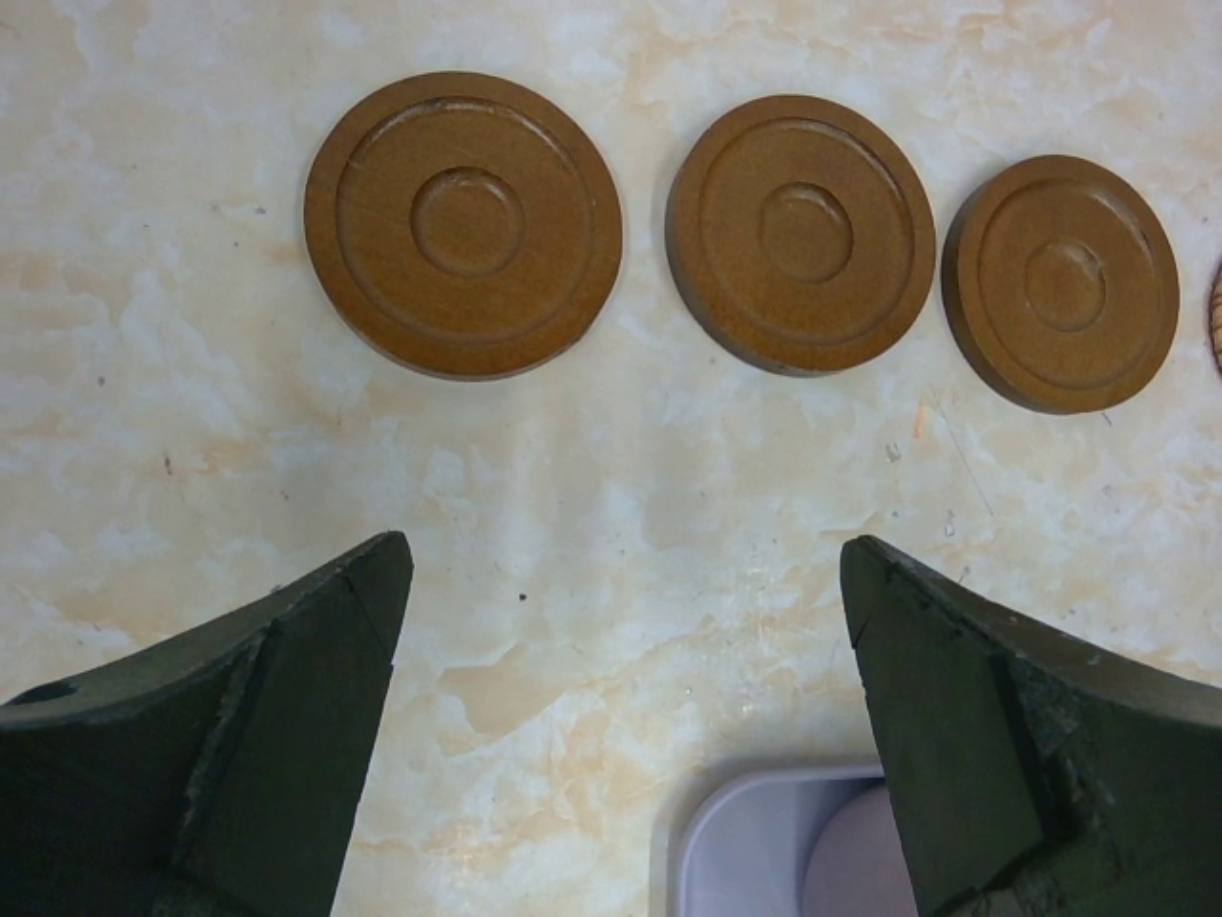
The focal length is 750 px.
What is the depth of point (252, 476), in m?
0.250
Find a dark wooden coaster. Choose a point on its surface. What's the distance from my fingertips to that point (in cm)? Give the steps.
Where the fingertips would meet: pixel (625, 556), depth ≈ 14.9 cm
Dark wooden coaster: pixel (1058, 262), depth ≈ 31.4 cm
Forward = object depth - fingertip depth = 31.4 - 14.9 = 16.5 cm
Right of the fingertips ≈ 18.5 cm
Down from the fingertips ≈ -10.3 cm
Total distance = √(forward² + right² + down²) = √(16.5² + 18.5² + (-10.3)²) = 26.8 cm
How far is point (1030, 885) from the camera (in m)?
0.081
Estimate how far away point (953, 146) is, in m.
0.314
